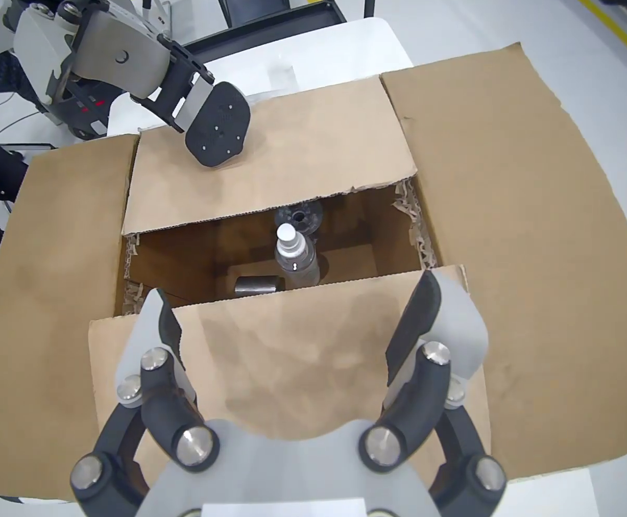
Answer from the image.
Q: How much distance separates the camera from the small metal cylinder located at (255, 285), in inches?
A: Around 12.0in.
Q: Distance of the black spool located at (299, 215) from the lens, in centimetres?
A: Around 29.6cm.
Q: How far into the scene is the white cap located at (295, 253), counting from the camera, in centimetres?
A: Around 23.1cm.
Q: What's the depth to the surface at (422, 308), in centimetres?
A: Around 8.8cm.
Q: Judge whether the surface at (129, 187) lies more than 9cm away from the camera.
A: Yes.
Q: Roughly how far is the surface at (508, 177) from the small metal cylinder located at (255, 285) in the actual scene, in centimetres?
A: Around 26.0cm.
